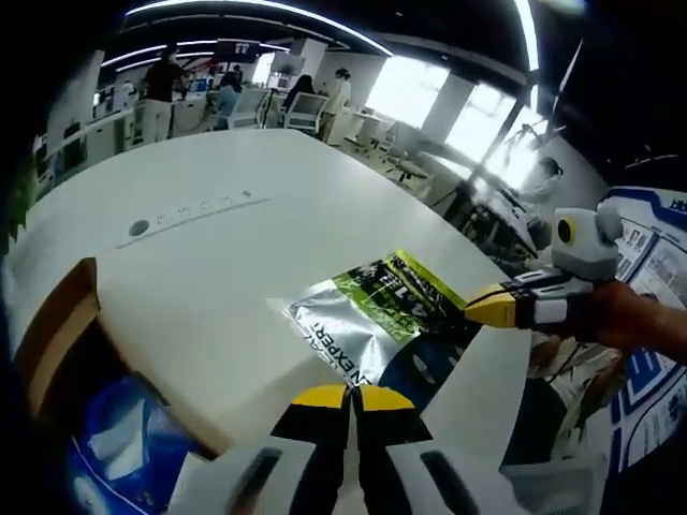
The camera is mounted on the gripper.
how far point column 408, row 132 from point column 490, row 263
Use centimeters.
approx 254.7 cm
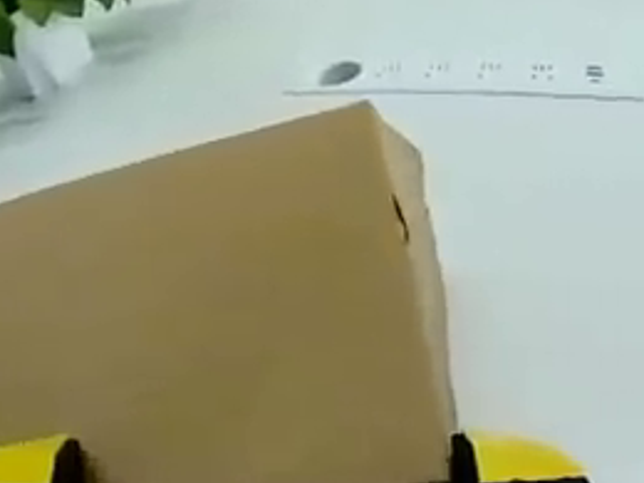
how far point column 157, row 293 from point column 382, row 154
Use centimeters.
approx 8.6 cm
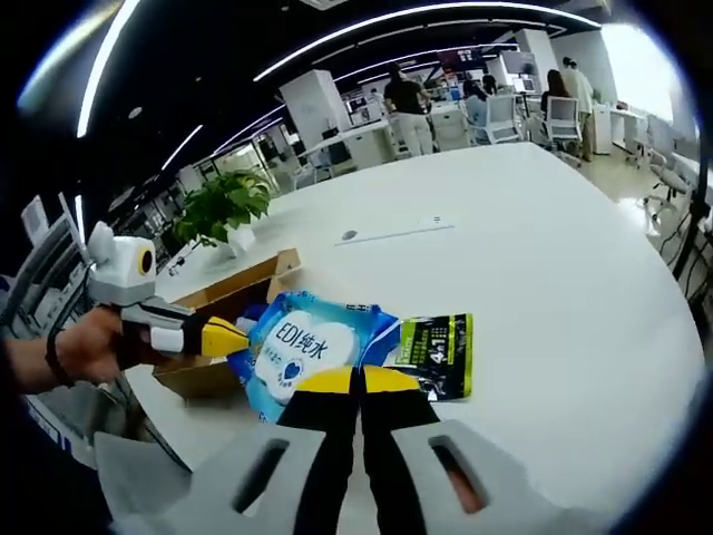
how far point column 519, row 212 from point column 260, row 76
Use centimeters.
approx 471.4 cm
